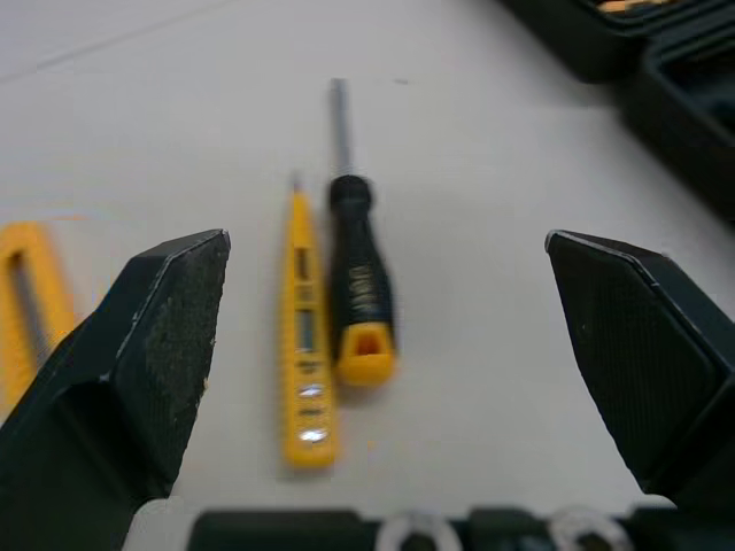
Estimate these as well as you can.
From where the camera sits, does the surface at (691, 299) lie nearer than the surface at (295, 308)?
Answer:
yes
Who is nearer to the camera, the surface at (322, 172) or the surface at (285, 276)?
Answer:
the surface at (285, 276)
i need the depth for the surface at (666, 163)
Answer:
about 199 millimetres
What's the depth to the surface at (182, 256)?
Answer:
about 75 millimetres
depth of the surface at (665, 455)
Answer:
about 64 millimetres
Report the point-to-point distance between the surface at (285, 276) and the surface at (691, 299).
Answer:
about 149 millimetres
